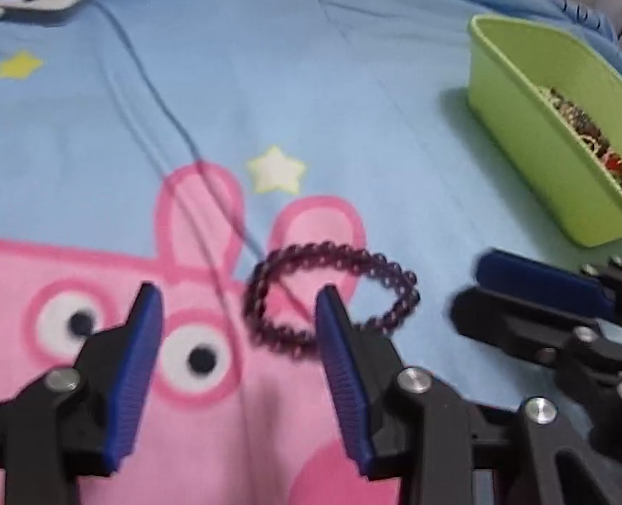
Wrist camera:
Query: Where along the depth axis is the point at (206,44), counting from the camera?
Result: 8.8 in
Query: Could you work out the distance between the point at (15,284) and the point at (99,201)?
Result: 1.9 in
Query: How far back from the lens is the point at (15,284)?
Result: 5.1 in
